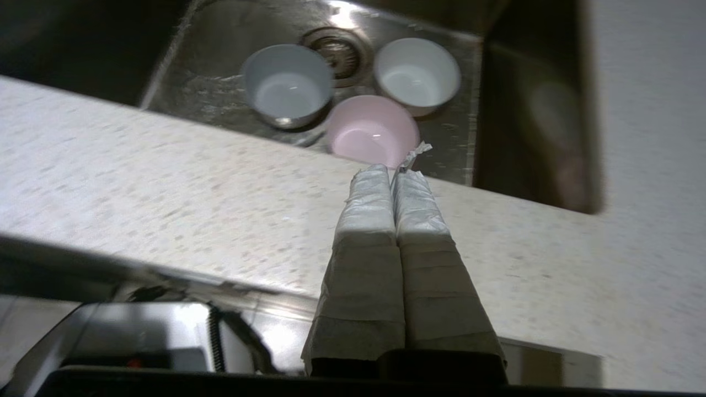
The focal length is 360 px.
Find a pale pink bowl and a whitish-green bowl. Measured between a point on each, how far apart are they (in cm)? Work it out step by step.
Pale pink bowl: at (371, 129), depth ≈ 51.1 cm
Whitish-green bowl: at (417, 74), depth ≈ 56.5 cm
Offset across the image ≈ 12.4 cm
Depth offset = 56.5 - 51.1 = 5.4 cm
Straight-line distance = sqrt(offset across the image^2 + depth offset^2) = sqrt(12.4^2 + 5.4^2) = 13.5 cm
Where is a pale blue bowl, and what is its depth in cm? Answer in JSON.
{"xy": [287, 84], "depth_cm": 53.1}
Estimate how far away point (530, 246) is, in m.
0.243
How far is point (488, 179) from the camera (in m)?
0.474
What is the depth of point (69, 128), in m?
0.231
